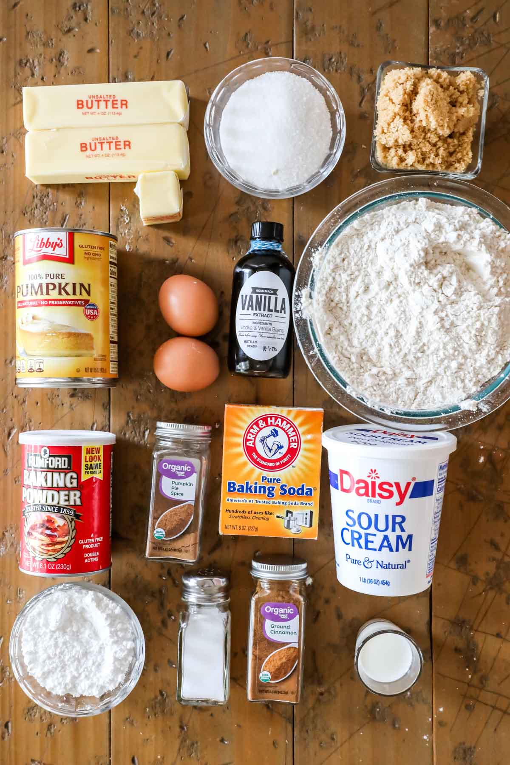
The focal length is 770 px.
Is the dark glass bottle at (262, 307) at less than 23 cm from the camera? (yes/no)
no
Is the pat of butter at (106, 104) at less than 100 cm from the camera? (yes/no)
yes
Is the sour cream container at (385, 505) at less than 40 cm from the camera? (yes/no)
no
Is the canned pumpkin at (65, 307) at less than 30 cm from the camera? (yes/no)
no
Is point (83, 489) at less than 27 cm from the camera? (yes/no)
no
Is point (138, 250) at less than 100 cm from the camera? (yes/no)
yes
